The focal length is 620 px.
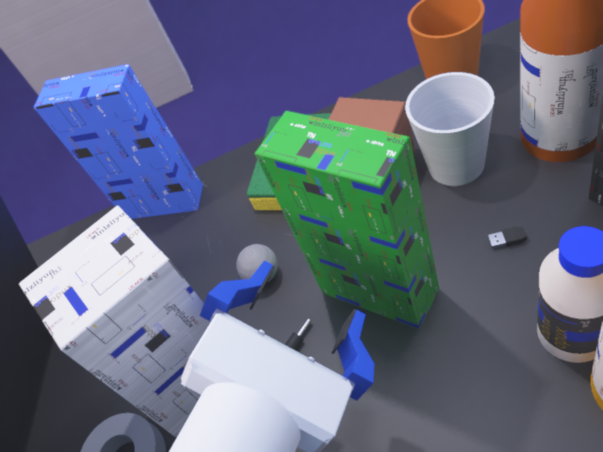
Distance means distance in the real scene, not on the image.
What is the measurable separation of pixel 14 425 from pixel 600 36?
0.558 metres

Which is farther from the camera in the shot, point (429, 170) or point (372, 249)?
point (429, 170)

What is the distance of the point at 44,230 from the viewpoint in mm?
1903

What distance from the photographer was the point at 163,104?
212.0 cm

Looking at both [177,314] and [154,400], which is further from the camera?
[154,400]

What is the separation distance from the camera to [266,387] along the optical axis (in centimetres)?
34.6

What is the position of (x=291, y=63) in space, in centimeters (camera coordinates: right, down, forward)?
(-3.3, -54.4, 206.1)

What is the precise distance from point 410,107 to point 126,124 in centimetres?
25.5

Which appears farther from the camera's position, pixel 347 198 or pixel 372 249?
pixel 372 249

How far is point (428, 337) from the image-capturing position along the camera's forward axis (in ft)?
1.628

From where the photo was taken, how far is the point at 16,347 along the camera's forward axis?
516 millimetres

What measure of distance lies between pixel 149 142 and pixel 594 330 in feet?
1.319

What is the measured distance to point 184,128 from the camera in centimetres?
201.2

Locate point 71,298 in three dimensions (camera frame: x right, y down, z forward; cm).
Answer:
(-13.6, 4.3, 36.4)

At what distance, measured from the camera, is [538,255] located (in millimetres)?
513

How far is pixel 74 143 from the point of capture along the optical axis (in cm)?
58.1

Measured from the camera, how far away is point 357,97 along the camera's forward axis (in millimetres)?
690

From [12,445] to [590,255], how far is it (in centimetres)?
46.6

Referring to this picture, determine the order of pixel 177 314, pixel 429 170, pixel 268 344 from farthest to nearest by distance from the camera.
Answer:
pixel 429 170, pixel 177 314, pixel 268 344

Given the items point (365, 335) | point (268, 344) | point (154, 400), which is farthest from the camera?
point (365, 335)

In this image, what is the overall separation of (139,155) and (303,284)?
0.656 feet

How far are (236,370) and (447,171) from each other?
0.303 meters

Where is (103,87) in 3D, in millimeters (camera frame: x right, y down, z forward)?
(-172, -121, 534)
